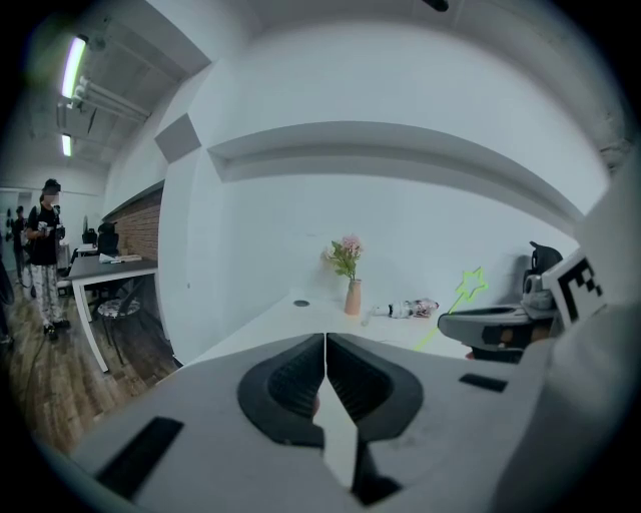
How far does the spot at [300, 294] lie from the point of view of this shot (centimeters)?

roughly 68.6 cm

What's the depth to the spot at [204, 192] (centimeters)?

roughly 64.7 cm

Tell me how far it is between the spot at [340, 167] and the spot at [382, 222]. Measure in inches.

roughly 12.2 in

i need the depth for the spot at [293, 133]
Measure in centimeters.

roughly 54.2 cm

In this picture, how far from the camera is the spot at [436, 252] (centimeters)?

roughly 55.9 cm

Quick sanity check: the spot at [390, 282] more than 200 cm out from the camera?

no

